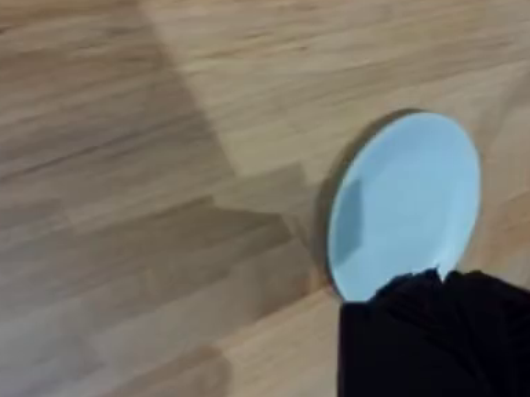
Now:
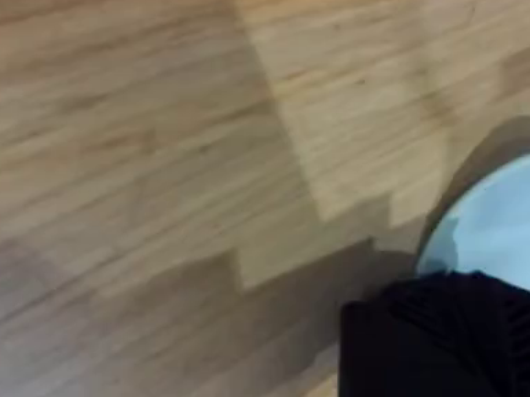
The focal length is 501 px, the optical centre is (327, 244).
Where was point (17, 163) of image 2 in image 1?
[82, 61]
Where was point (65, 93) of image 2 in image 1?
[111, 25]
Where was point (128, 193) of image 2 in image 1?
[144, 94]
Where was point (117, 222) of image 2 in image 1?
[136, 111]
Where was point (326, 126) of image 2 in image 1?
[278, 75]
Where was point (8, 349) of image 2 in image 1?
[67, 180]
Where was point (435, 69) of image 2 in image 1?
[363, 49]
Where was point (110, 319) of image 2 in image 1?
[129, 178]
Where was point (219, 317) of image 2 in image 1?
[203, 201]
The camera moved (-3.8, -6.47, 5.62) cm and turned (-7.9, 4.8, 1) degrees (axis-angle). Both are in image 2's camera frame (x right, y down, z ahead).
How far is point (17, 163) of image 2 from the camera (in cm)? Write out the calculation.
In image 1: (82, 61)
Lens distortion: small
With the camera's turn undone = (82, 61) rotated by (7.9, -4.8, -1) degrees = (5, -28)
Parallax in y = -28 − 163 = -191 px
Pixels from centre = -28 − 244 = -272 px
Depth = (focal length × move down − pixels from centre × move ahead) ÷ parallax = (501 × (-6.47) − (-272) × 5.62) ÷ (-191) = (-3241.47 − (-1528.64)) ÷ (-191) = -1712.83 ÷ (-191) = 9.0 cm
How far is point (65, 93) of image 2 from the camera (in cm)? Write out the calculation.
In image 1: (111, 25)
Lens distortion: small
With the camera's turn undone = (111, 25) rotated by (7.9, -4.8, -1) degrees = (35, -71)
Parallax in y = -71 − 93 = -164 px
Pixels from centre = -71 − 244 = -315 px
Depth = (focal length × move down − pixels from centre × move ahead) ÷ parallax = (501 × (-6.47) − (-315) × 5.62) ÷ (-164) = (-3241.47 − (-1770.3)) ÷ (-164) = -1471.17 ÷ (-164) = 9.0 cm
